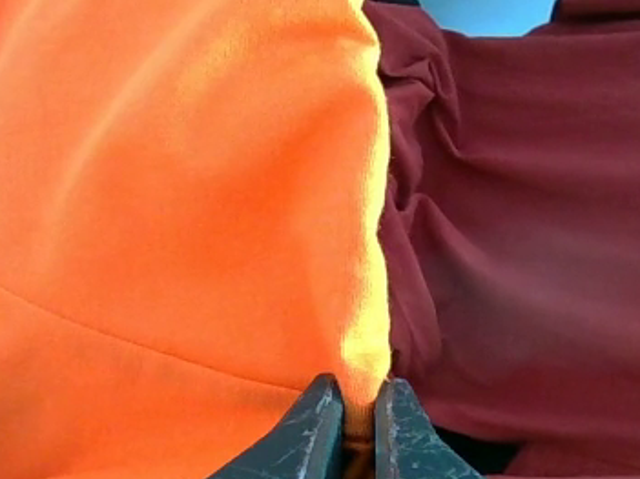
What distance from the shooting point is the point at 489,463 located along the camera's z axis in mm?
463

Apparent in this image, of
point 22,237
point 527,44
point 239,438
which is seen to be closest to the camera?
point 239,438

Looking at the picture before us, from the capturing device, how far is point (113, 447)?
16.5cm

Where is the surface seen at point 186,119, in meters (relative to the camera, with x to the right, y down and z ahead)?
(-0.028, -0.026, 0.162)

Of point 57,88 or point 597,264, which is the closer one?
point 57,88

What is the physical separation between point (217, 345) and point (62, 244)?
4.5 cm

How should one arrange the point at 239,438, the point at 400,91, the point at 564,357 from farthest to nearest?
the point at 400,91 → the point at 564,357 → the point at 239,438

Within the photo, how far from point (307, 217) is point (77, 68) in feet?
0.24

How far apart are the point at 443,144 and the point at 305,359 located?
0.47 m

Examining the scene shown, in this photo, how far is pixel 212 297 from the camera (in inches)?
6.36

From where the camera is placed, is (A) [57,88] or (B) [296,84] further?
(A) [57,88]

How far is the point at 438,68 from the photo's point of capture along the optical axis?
591 millimetres

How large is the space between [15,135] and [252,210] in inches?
2.65

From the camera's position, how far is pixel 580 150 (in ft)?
1.83

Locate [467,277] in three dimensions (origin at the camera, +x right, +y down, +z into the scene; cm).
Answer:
(10.9, 2.8, 51.7)

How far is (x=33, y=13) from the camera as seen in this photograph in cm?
19.0

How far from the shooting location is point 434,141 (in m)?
0.60

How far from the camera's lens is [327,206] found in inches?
5.73

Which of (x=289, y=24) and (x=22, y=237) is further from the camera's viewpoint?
(x=22, y=237)

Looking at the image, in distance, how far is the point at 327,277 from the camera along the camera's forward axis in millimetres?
138

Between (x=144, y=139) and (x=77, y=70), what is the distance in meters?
0.03

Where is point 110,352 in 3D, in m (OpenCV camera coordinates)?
(-0.047, 0.026, 0.166)

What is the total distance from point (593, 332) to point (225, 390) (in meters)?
0.37
